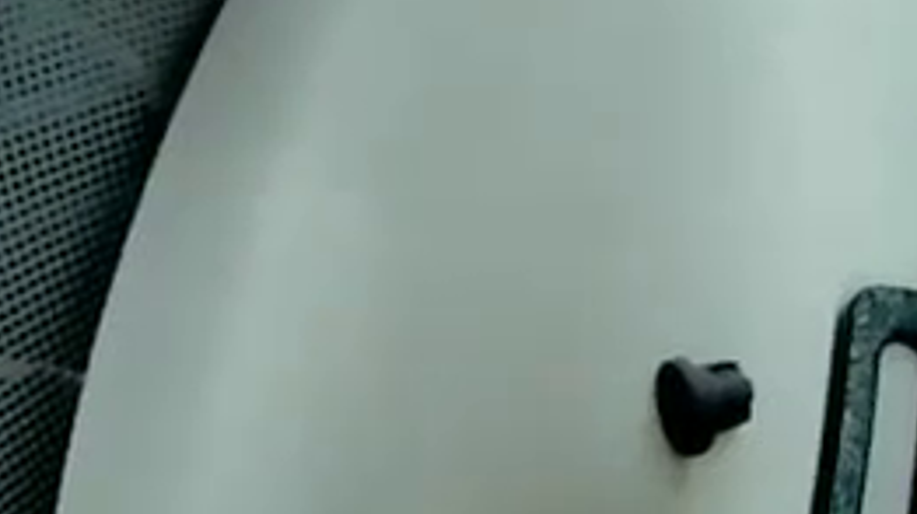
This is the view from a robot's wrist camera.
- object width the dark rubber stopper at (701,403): 1.7 cm
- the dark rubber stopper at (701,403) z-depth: 13.2 cm
